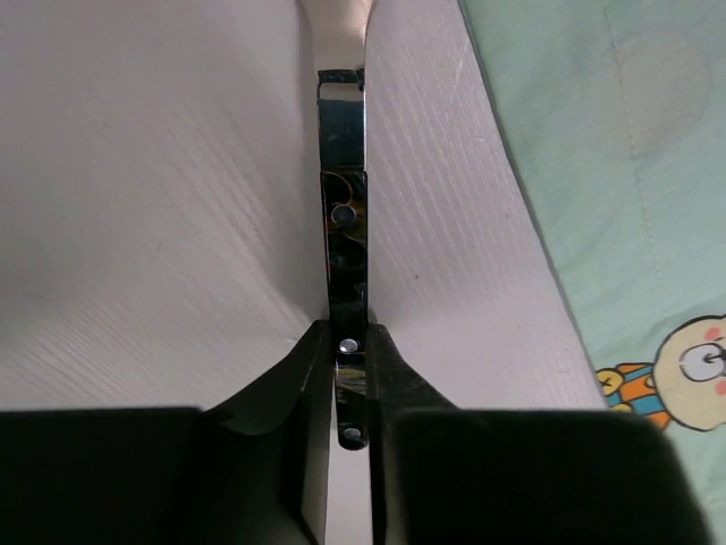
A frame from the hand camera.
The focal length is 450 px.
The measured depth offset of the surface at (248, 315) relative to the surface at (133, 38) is 4 cm.
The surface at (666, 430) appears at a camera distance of 19 cm.
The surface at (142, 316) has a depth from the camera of 14 cm.
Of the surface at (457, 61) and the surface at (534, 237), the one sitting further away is the surface at (534, 237).
